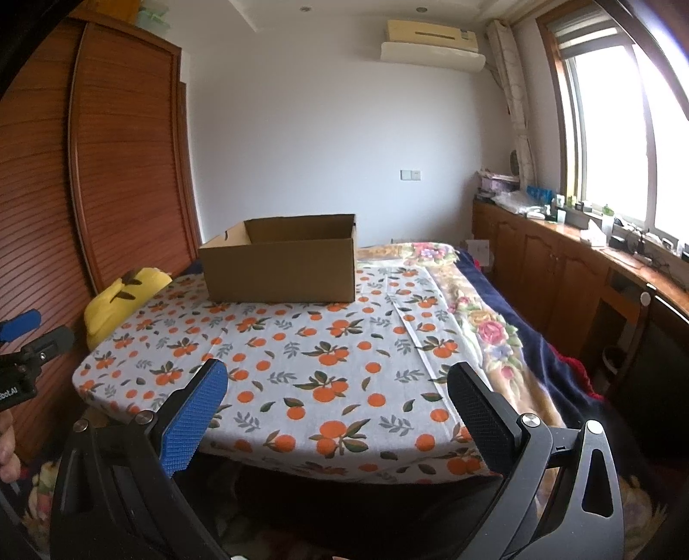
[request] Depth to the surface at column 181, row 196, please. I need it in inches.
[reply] 46.9
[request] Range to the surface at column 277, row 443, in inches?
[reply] 9.1
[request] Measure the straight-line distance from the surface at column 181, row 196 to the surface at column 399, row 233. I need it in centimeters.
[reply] 175.7
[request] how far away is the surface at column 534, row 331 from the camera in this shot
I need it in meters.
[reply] 0.719
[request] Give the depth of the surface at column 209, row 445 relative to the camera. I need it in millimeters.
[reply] 237
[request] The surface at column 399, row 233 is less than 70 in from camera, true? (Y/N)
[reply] N.
